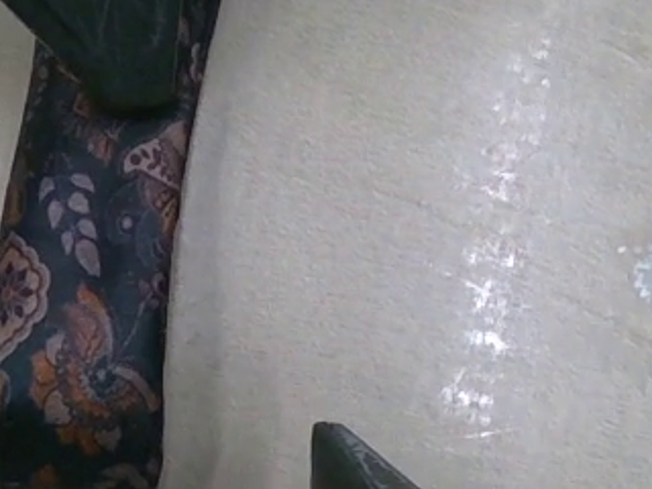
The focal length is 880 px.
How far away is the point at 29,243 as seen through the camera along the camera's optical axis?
144 millimetres

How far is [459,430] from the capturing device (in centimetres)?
18.2

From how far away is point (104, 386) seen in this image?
0.461 ft

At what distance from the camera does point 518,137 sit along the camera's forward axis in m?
0.195

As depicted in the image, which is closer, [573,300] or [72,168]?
[72,168]

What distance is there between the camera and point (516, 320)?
188mm

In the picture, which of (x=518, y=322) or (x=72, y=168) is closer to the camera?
(x=72, y=168)

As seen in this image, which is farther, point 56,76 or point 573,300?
point 573,300

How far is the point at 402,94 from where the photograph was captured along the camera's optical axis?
19.2cm

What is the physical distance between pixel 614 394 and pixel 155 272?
0.100m

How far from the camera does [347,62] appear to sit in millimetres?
191

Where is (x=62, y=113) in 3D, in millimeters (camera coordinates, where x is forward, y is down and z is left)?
(154, -24, 47)

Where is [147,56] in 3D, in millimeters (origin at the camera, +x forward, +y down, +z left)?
(146, -31, 30)

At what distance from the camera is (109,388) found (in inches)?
5.54

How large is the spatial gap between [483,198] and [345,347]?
0.043 meters

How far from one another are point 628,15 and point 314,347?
0.100 meters

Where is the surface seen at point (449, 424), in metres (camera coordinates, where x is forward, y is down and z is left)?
(0.182, 0.037, -0.024)

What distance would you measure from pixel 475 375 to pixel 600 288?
0.032 meters

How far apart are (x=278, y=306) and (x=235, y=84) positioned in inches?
1.88

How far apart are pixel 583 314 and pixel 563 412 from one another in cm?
2.1

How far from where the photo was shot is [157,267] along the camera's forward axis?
0.149m
